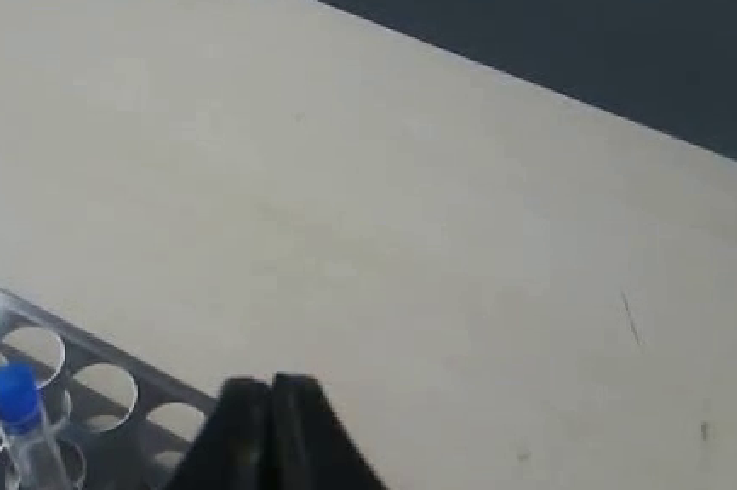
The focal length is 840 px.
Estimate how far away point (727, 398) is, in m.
0.377
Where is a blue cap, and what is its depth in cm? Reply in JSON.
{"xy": [14, 392], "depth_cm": 21.3}
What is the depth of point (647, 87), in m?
0.790
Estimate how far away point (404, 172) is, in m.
0.447
